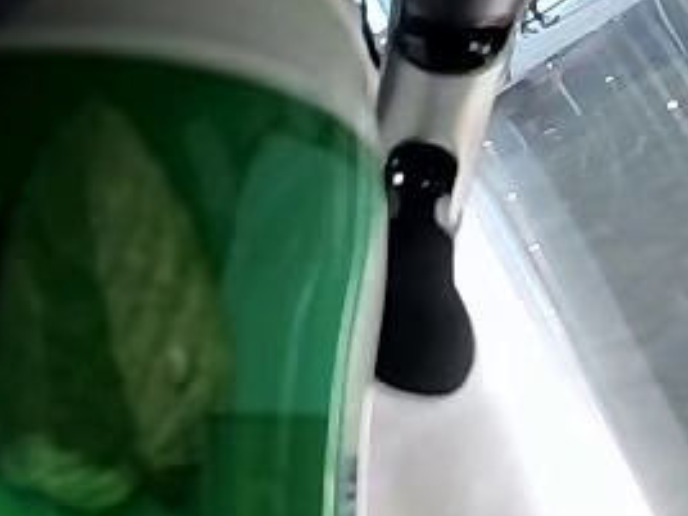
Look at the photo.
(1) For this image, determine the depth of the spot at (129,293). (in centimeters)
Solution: 5.6 cm
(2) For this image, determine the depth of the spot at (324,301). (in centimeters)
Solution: 6.7 cm
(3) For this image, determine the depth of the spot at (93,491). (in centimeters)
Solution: 5.4 cm
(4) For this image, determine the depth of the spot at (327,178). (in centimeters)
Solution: 6.8 cm
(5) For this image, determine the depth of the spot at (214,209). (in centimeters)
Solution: 6.1 cm
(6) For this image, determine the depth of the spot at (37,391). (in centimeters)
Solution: 5.3 cm
